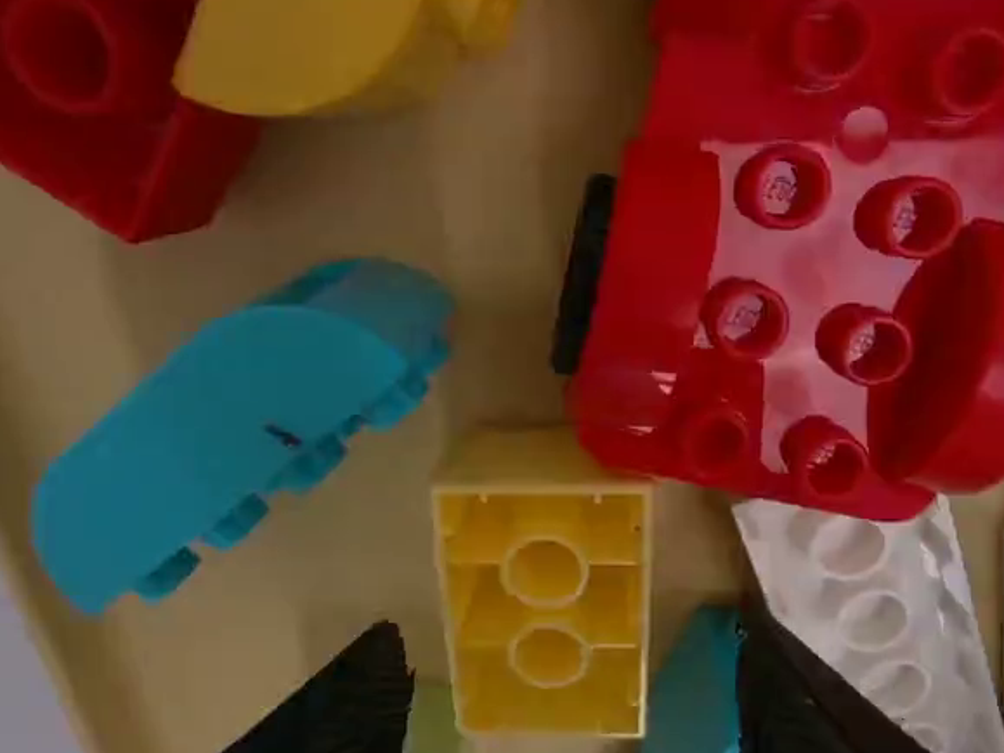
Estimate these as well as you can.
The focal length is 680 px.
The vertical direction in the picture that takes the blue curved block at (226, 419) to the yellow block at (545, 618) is down.
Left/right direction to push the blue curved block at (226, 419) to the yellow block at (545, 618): right.
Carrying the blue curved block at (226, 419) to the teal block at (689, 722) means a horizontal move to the right in the frame.
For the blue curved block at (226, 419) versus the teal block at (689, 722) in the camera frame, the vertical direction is up.
